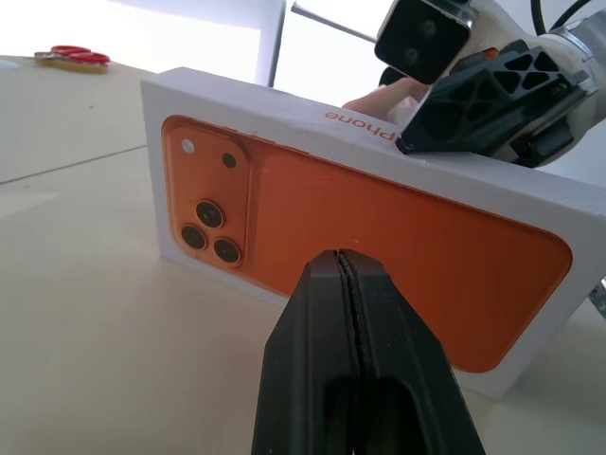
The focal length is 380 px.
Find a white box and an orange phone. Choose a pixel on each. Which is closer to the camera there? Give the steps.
White box: pixel (531, 212), depth ≈ 11.9 cm
Orange phone: pixel (258, 206), depth ≈ 16.6 cm
Comparison: 11.9 < 16.6
Answer: white box
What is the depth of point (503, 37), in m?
0.179
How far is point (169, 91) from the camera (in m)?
0.148
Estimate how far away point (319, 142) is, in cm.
13.4
